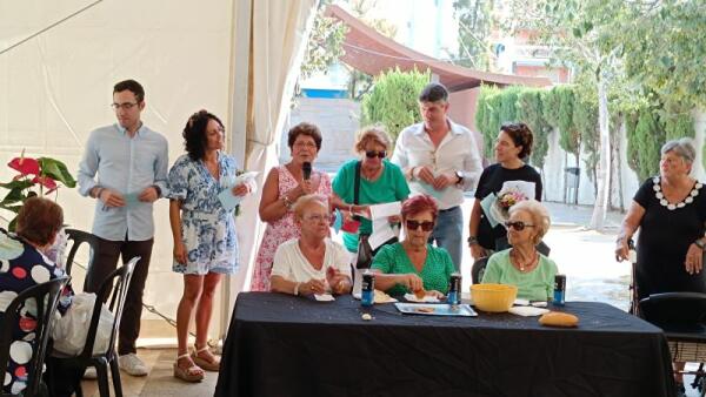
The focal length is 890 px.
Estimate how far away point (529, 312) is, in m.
3.10
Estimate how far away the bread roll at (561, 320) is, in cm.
291.2
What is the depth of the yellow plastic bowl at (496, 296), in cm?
309.8
